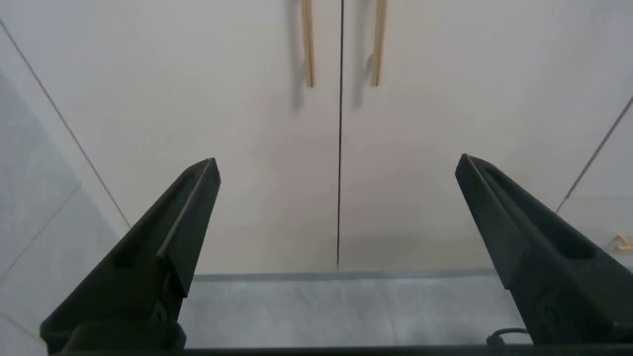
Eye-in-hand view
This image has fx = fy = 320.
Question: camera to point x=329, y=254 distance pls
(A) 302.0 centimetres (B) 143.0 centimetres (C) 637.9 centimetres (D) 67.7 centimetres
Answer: D

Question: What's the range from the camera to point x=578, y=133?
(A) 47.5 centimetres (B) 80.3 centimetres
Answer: A

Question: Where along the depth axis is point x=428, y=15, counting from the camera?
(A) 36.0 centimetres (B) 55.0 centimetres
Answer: A

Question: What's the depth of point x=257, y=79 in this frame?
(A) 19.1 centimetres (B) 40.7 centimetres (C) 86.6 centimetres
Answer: B

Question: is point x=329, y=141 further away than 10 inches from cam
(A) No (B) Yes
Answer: B

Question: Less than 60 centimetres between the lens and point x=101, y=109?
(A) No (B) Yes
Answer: B

